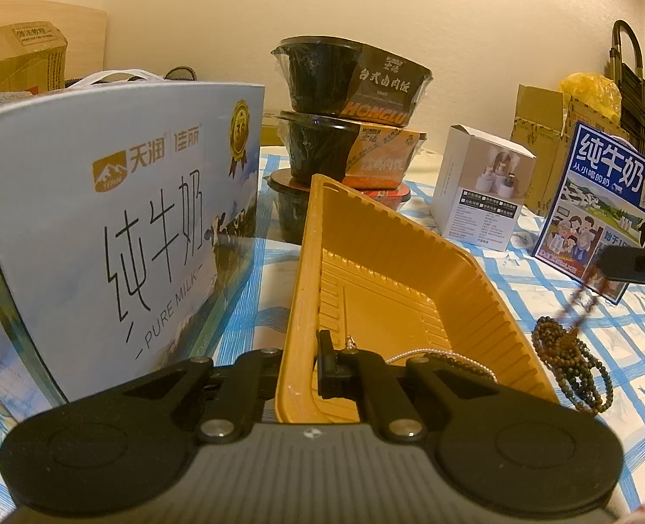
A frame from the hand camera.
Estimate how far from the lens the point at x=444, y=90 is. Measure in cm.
Maybe 112.0 cm.

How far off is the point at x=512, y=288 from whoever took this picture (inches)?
16.1 in from the camera.

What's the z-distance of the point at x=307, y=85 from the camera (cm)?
Close to 31.5 cm.

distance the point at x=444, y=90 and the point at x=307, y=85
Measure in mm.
Somewhere around 1089 mm.

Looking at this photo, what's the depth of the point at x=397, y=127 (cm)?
35.9 cm, roughly.

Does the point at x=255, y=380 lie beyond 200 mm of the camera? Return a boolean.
false

